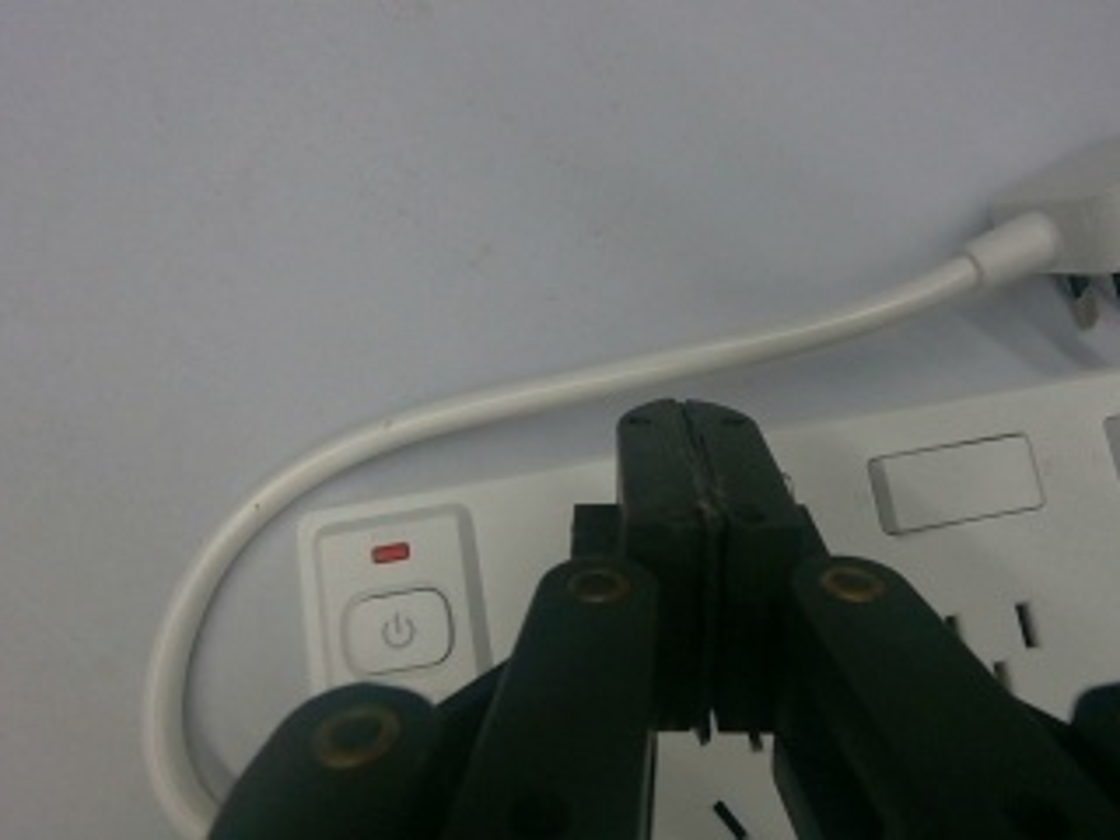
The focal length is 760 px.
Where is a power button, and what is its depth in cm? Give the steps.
Position in the image: (397, 631)
Edge pixels: (347, 638), (454, 623)
Apparent size = √((454 - 347)² + (638 - 623)²) = 108 px
Real size ≈ 1.9 cm
Depth = focal length × real size / apparent size = 760 × 1.9 / 108 = 13.4 cm
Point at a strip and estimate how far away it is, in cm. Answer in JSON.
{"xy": [1104, 526], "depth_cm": 13.4}
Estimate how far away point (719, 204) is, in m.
0.174
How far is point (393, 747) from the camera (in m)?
0.055
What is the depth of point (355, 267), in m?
0.175
